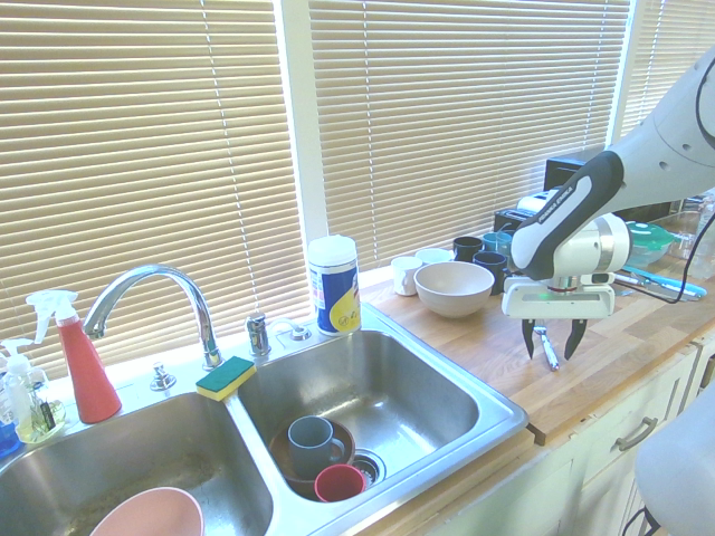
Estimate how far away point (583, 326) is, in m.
0.853
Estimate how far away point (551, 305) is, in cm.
83.6
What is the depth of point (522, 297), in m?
0.839
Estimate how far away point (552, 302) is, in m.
0.833
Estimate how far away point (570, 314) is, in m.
0.839
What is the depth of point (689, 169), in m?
0.473
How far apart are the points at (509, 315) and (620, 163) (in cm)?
39.3
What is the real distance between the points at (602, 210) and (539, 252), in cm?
11.9
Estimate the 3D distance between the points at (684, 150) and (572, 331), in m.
0.484
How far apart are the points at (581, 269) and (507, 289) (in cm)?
17.3
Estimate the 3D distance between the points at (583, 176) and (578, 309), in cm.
35.6
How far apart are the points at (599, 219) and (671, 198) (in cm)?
16.8
